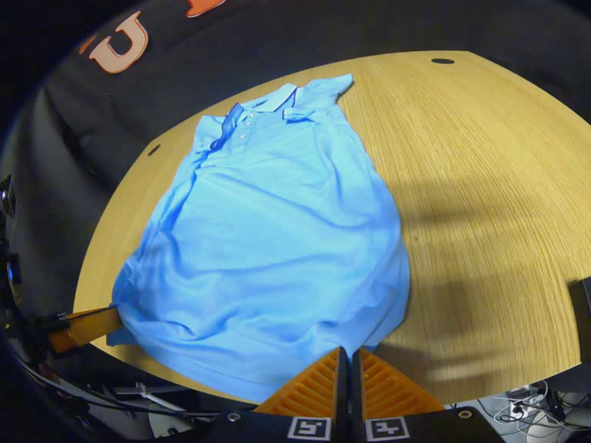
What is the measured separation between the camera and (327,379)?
9.5 centimetres

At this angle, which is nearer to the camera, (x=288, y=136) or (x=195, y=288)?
(x=195, y=288)

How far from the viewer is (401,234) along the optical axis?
18.1cm

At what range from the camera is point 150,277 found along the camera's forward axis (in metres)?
0.254

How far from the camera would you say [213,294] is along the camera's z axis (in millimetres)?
203

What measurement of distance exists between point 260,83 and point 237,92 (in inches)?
2.98

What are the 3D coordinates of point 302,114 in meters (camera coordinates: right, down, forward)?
(0.002, -0.178, 0.336)

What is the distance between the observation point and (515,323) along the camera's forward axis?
0.102 metres

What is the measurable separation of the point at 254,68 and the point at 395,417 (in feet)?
2.512

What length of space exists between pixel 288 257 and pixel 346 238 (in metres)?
0.051

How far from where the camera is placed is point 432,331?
12.9 centimetres

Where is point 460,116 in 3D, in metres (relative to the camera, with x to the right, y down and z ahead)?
(0.198, -0.161, 0.238)

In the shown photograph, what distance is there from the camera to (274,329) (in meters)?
0.167

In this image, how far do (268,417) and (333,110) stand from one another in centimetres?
37.6

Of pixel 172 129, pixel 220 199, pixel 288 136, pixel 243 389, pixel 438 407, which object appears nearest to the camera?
pixel 438 407

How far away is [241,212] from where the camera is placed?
256 millimetres

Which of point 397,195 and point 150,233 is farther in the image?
point 150,233

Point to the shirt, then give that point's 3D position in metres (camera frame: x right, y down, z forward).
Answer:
(275,231), at (-0.018, 0.010, 0.223)
